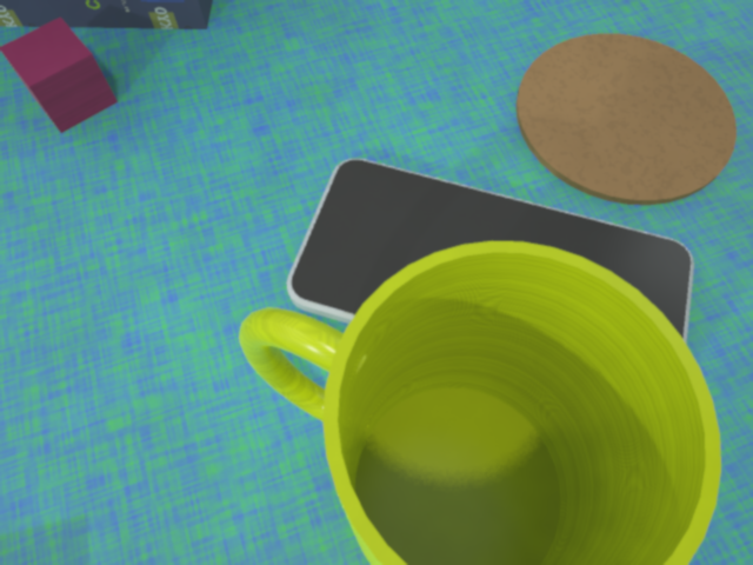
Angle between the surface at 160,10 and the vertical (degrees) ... 0
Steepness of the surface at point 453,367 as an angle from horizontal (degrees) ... 90
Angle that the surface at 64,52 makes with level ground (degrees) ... 0
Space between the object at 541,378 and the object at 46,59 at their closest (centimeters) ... 17.2
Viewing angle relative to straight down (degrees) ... 26
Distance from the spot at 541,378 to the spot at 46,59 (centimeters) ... 25.2
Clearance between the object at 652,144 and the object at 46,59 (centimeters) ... 19.6
